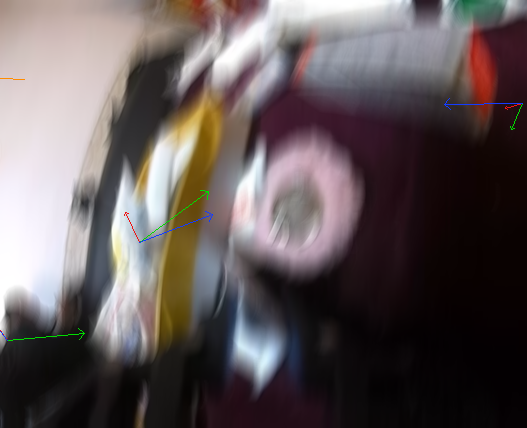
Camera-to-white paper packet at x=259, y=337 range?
9.9 cm.
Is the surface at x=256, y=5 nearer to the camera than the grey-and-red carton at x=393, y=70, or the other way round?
The grey-and-red carton at x=393, y=70.
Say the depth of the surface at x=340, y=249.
9.8 cm.
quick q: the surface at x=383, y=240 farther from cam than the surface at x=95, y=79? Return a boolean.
False
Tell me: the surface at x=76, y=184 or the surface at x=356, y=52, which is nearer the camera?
The surface at x=356, y=52.
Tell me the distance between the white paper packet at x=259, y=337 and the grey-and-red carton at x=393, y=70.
10.8 cm.
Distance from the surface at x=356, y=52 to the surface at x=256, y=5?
25.5 cm.
